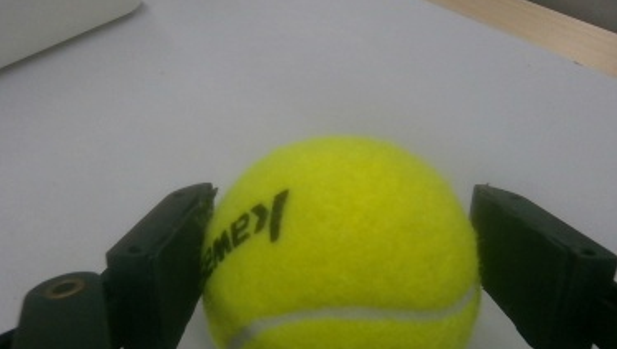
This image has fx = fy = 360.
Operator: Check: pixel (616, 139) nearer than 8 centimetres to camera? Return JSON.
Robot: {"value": false}
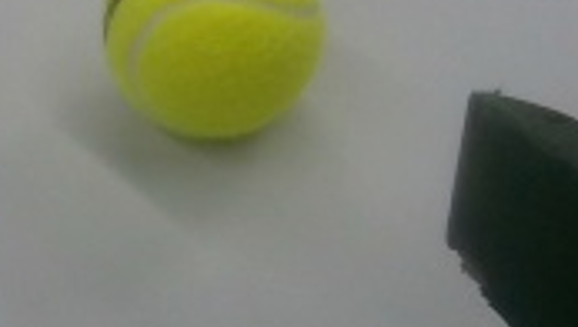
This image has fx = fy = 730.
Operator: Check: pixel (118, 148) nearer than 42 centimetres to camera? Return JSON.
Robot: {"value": true}
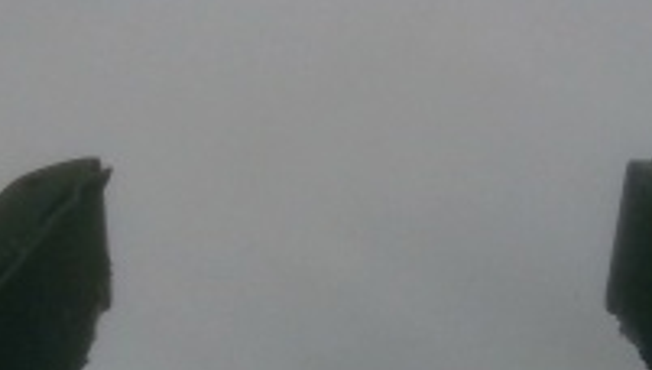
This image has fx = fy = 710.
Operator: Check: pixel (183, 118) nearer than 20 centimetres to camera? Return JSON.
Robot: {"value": false}
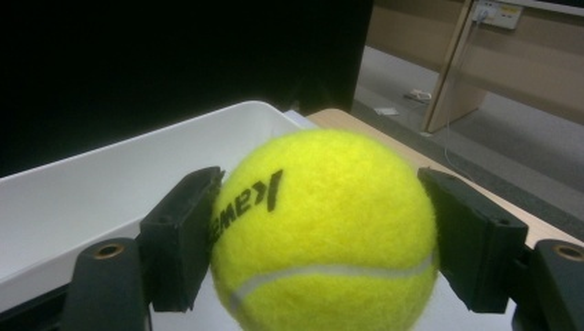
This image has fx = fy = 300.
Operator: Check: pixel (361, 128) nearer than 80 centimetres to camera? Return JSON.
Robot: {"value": true}
